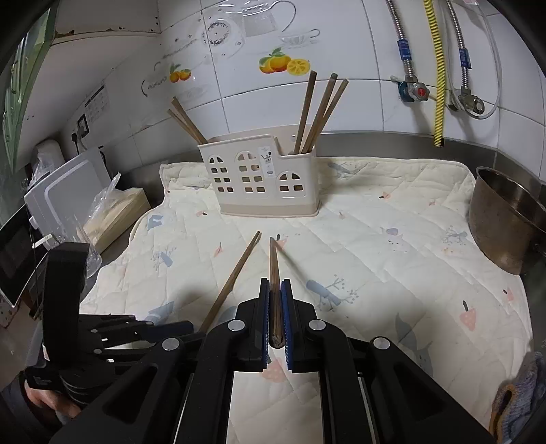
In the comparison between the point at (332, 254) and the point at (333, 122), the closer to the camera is the point at (332, 254).
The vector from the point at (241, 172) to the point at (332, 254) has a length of 19cm.
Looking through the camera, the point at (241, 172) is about 33cm away.
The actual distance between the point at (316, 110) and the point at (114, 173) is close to 72cm.
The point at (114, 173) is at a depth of 60cm.
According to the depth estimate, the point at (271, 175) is 32cm from the camera.
